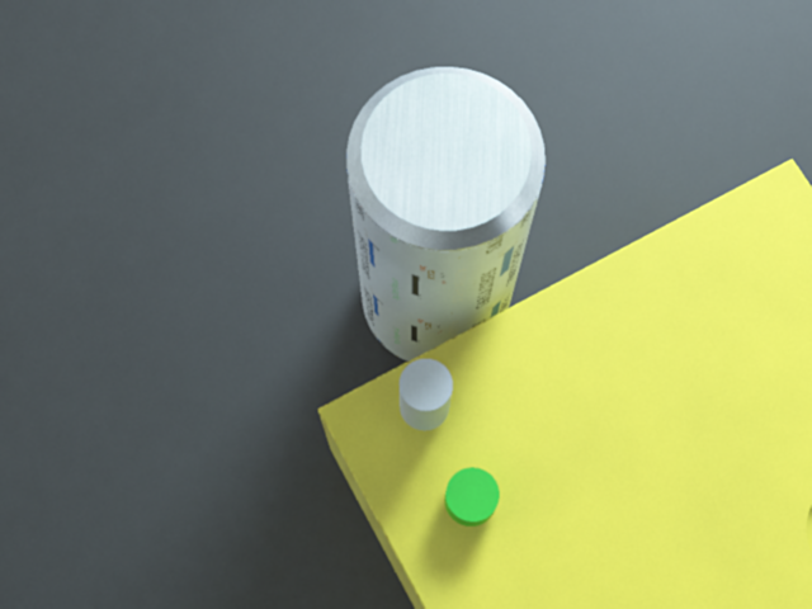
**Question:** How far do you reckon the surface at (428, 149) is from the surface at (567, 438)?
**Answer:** 4.0 inches

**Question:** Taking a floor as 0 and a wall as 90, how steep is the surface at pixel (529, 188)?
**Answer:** 44 degrees

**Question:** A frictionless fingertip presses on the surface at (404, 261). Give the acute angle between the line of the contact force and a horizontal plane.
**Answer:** 0 degrees

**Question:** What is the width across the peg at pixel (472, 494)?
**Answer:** 0.6 inches

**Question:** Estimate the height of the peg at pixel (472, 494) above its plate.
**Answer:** 0.5 inches

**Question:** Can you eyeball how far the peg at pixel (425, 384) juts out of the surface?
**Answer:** 1.1 inches

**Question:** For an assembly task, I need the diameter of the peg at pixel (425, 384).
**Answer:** 0.6 inches

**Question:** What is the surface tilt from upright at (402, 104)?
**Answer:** 90 degrees

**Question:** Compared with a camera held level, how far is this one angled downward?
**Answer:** 73 degrees

